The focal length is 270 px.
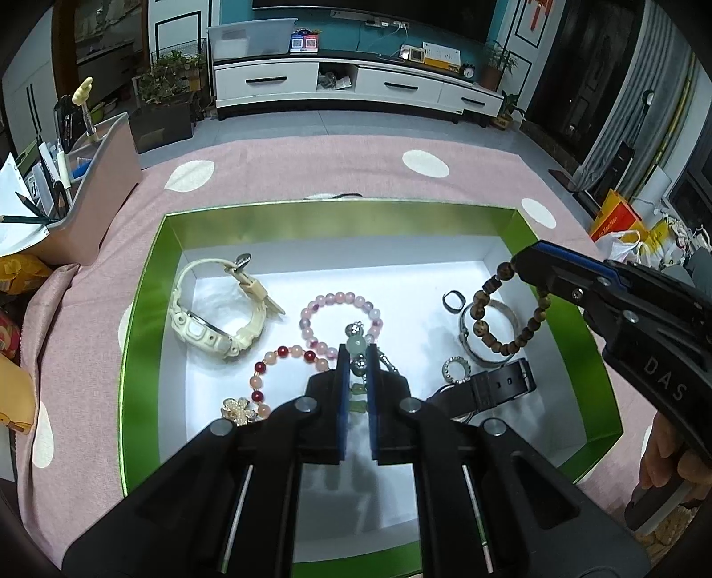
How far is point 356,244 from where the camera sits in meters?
0.20

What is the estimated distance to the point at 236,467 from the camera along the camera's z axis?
60mm

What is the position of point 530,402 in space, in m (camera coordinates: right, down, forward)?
(0.143, 0.099, 0.175)

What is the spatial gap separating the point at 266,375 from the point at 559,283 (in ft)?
0.58

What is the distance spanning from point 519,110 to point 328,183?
266.3 cm

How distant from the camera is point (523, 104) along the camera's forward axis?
1854 mm

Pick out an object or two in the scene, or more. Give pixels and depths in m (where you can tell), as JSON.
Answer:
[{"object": "green bead bracelet", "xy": [356, 345]}, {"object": "green box", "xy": [147, 285], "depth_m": 0.119}, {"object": "pink bead bracelet", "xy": [338, 320]}, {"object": "TV cabinet", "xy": [356, 85], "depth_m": 1.340}, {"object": "red-and-pink bead bracelet", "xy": [272, 360]}, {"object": "silver bangle", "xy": [490, 329]}]

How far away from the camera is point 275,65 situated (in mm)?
1106

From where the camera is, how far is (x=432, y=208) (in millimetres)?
186

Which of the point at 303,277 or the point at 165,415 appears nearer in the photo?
the point at 165,415

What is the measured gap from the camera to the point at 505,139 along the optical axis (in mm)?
1788

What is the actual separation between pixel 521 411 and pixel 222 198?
0.35m

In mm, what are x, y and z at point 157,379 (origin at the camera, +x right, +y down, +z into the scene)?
(-110, 54, 115)

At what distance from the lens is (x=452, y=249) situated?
23.2 centimetres

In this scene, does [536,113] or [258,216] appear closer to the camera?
[258,216]

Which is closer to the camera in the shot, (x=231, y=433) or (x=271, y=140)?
(x=231, y=433)

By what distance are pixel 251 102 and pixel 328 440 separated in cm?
172.1

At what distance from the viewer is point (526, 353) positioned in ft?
0.65
